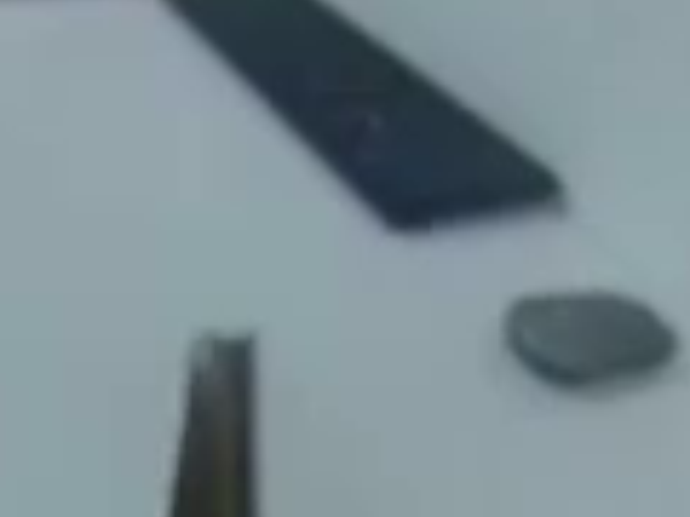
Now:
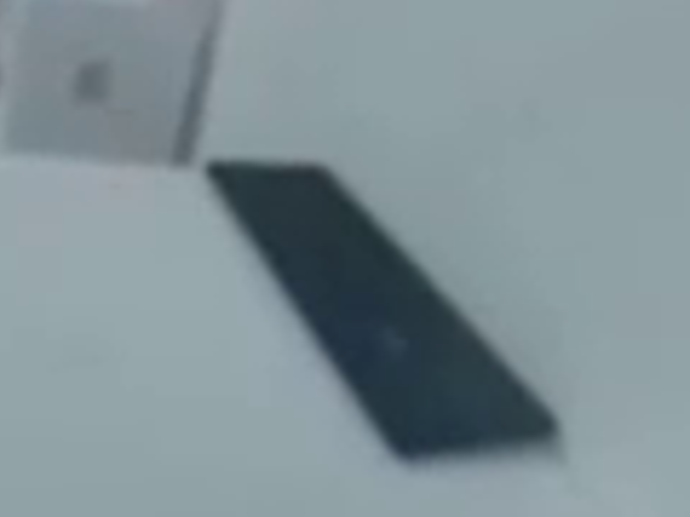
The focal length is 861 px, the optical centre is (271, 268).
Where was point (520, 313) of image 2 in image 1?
[503, 74]
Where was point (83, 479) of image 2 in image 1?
[62, 291]
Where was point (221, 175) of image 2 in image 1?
out of view
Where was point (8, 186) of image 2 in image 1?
out of view
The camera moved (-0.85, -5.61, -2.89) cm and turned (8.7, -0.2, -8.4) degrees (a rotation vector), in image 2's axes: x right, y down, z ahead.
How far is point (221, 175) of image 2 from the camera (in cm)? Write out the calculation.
Same point in image 1: out of view, so can't triangulate
Depth by eye ≈ 87.5 cm
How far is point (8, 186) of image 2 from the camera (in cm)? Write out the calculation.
Same point in image 1: out of view, so can't triangulate
Depth by eye ≈ 76.8 cm
